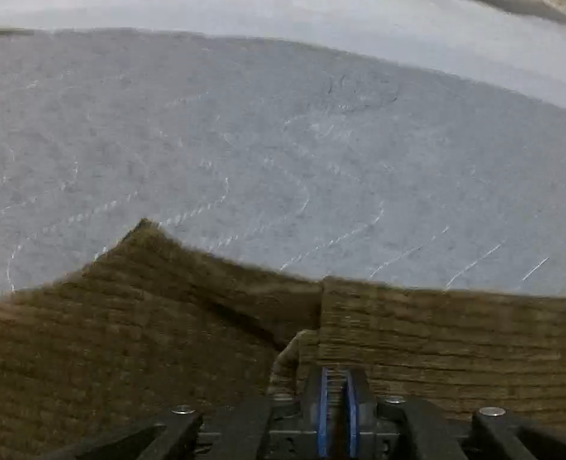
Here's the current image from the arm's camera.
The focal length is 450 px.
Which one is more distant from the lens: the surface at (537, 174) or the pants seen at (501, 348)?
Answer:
The surface at (537, 174) lies farther out.
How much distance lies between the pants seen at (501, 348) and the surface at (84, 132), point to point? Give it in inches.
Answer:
Estimated: 11.4 in.
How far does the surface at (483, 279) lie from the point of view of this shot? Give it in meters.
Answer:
It's 0.254 m away.
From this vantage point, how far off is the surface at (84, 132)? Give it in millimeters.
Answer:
It's roughly 296 mm from the lens.
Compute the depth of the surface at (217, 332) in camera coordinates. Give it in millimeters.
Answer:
Looks like 167 mm.
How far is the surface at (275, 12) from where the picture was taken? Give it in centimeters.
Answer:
Maybe 49.2 cm.
